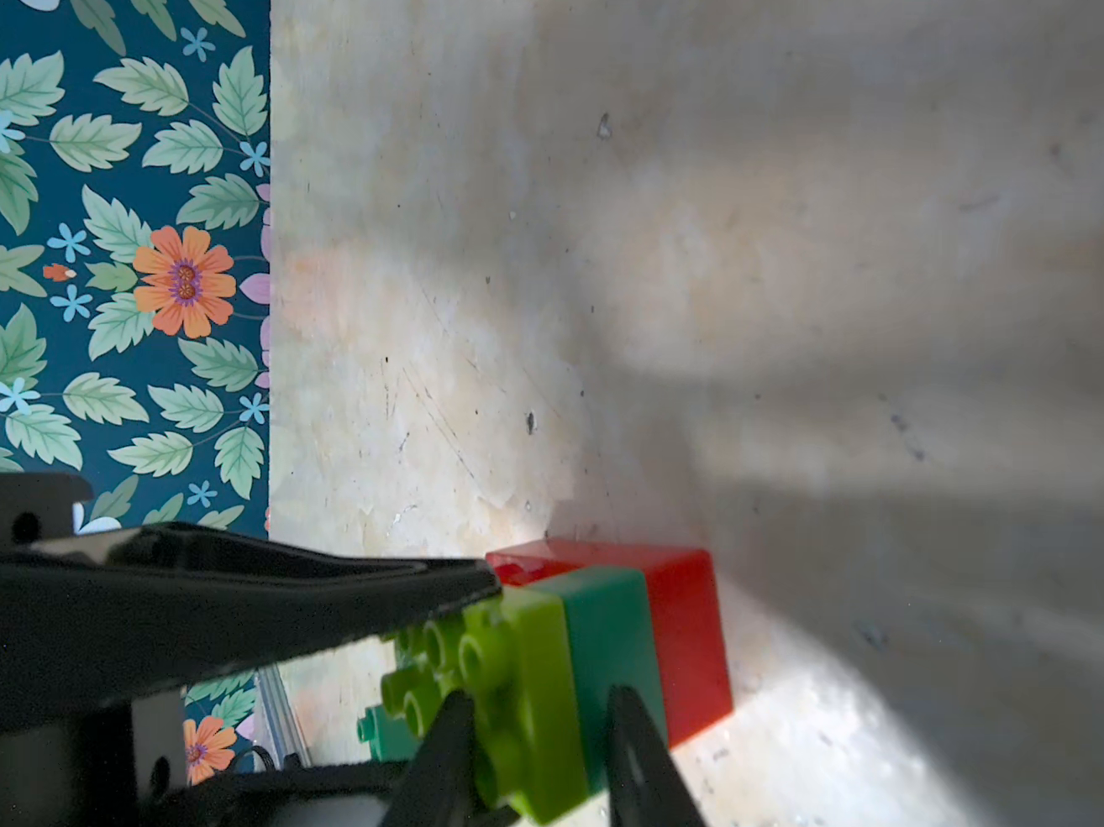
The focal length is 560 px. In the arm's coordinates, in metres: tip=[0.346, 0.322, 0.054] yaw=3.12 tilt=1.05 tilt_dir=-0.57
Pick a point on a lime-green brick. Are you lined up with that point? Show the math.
Lime-green brick: pixel (523, 720)
Spot straight below the gripper: (530, 718)
Offset right in the image ≈ 0.004 m
Offset up in the image ≈ 0.002 m
Image right, in the arm's axes = (cos(yaw), sin(yaw)) = (cos(3.12), sin(3.12)) = (-1.000, 0.022)
Image up, in the arm's axes = (-sin(yaw), cos(yaw)) = (-0.022, -1.000)
Move = offset right × image right + offset up × image up = 0.004 × (-1.000, 0.022) + 0.002 × (-0.022, -1.000) = (-0.004, -0.002) m
Target = tip + move = (0.346, 0.322) + (-0.004, -0.002) = (0.342, 0.320) m
Distance to move = √((-0.004)² + (-0.002)²) = 0.004 m
Lined up (within 0.02 m)? 0.004 < 0.02, so yes
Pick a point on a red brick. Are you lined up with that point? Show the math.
Red brick: pixel (686, 605)
Spot straight below the gripper: (530, 718)
Offset right in the image ≈ 0.005 m
Offset up in the image ≈ 0.013 m
Image right, in the arm's axes = (cos(yaw), sin(yaw)) = (cos(3.12), sin(3.12)) = (-1.000, 0.022)
Image up, in the arm's axes = (-sin(yaw), cos(yaw)) = (-0.022, -1.000)
Move = offset right × image right + offset up × image up = 0.005 × (-1.000, 0.022) + 0.013 × (-0.022, -1.000) = (-0.005, -0.013) m
Target = tip + move = (0.346, 0.322) + (-0.005, -0.013) = (0.341, 0.309) m
Distance to move = √((-0.005)² + (-0.013)²) = 0.014 m
Lined up (within 0.02 m)? 0.014 < 0.02, so yes
